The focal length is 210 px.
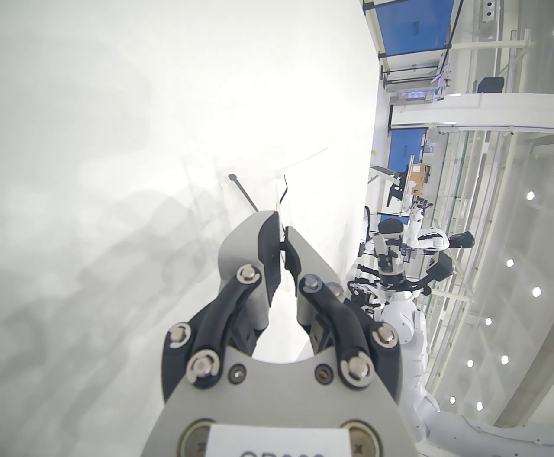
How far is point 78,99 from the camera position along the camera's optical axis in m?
0.070

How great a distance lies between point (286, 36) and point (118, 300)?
231 millimetres

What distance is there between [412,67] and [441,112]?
1345mm

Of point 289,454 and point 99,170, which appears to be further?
point 99,170

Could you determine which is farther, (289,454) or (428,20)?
(428,20)

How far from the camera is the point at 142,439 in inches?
4.53

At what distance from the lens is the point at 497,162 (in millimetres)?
4106

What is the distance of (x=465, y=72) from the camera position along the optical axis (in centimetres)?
372.5

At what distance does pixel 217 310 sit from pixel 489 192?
6.324 metres

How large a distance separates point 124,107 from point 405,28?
12.948 ft

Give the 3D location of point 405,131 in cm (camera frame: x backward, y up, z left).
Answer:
(-496.1, 237.5, -301.6)

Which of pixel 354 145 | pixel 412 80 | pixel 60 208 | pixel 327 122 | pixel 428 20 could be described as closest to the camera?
pixel 60 208

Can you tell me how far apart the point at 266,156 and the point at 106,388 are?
182 mm

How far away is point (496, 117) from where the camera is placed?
143.16 inches

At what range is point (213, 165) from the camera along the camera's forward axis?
0.132 meters

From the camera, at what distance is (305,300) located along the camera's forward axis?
0.084 metres

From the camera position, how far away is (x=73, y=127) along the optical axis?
0.234ft

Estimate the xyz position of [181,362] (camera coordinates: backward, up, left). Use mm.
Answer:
(-65, -43, 33)

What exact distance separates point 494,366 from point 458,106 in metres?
5.563

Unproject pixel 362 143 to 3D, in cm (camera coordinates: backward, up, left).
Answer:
(-51.1, 21.2, -20.1)

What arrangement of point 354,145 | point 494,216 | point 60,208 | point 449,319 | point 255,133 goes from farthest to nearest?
point 449,319, point 494,216, point 354,145, point 255,133, point 60,208

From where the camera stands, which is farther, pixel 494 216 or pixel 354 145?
pixel 494 216

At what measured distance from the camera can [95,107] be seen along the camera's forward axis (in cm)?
7.6
